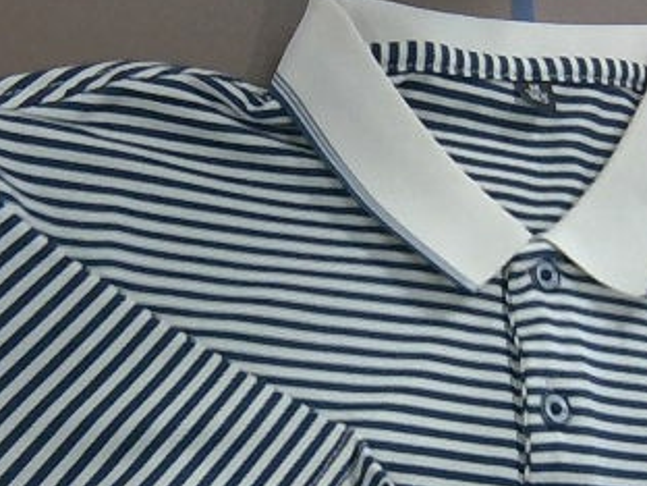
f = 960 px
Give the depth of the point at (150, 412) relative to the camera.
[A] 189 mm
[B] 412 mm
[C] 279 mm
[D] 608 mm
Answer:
C
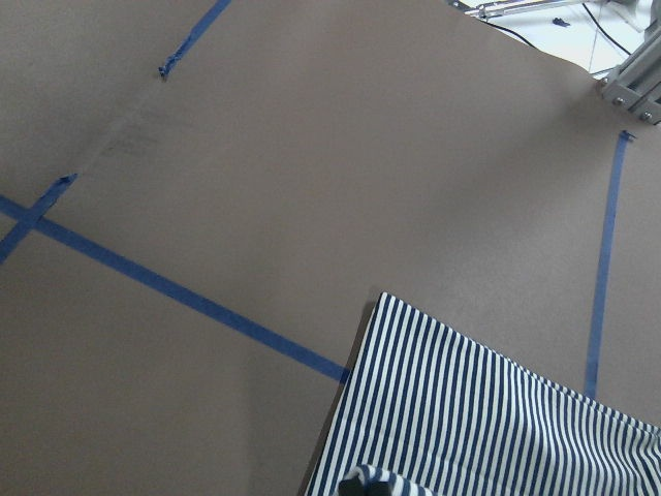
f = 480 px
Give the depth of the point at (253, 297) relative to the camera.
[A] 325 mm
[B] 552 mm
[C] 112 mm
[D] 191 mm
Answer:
A
